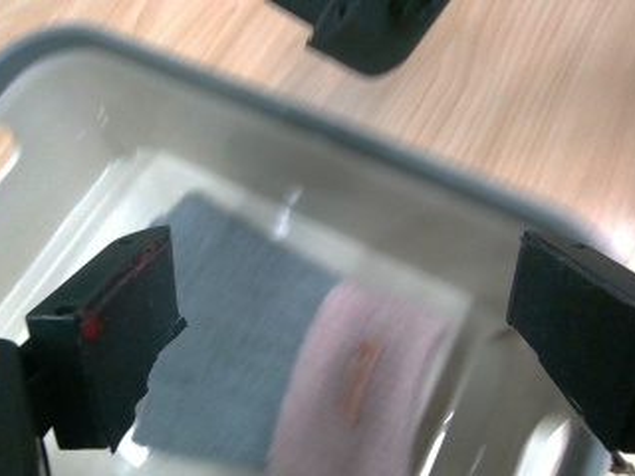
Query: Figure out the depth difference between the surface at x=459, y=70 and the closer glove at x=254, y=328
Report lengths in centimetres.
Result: ~6.0 centimetres.
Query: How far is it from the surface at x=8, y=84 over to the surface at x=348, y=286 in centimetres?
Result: ~18.5 centimetres.
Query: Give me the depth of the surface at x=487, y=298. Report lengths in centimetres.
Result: ~20.8 centimetres.
